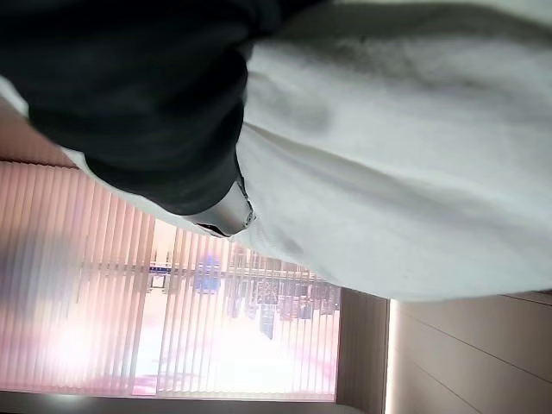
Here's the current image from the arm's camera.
**Say the depth of pixel (301,358). (Unit: feet)**
6.7 ft.

**distance from camera to pixel (154,293) (feet)?**
About 6.4 ft.

**Roughly how far is pixel (218,384) from pixel (27,277) in the actual scene (feet)?**
5.0 ft or so.

**depth from camera for pixel (323,336)
(Unit: feet)**
Estimated at 6.8 ft.

**Find the depth of pixel (85,182). (Unit: feet)**
6.4 ft from the camera.

**What's the camera's distance to pixel (210,274) (feet)?**
The depth is 6.6 ft.

